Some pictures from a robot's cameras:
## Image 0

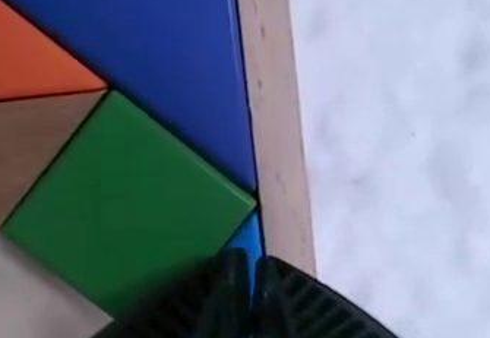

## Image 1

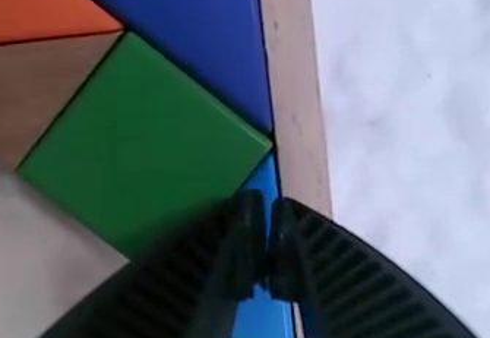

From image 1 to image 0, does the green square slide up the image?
No
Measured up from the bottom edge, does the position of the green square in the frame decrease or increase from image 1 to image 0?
Decrease
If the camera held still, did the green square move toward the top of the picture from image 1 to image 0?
No
